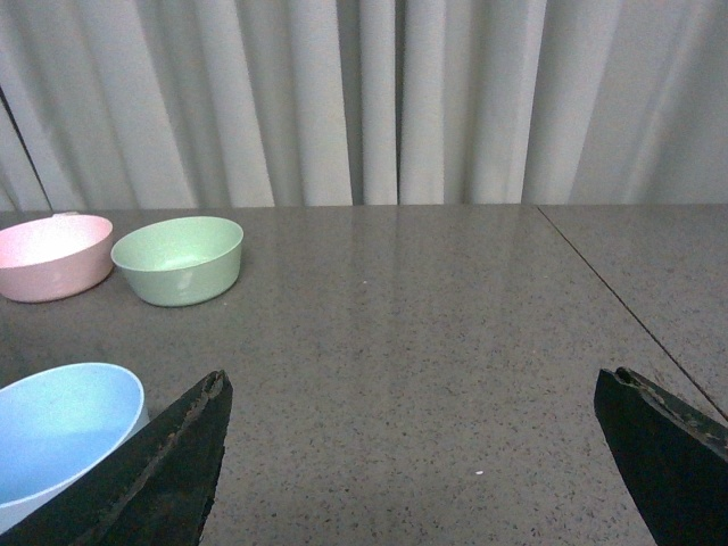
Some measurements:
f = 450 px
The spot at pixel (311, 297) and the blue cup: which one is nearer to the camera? blue cup
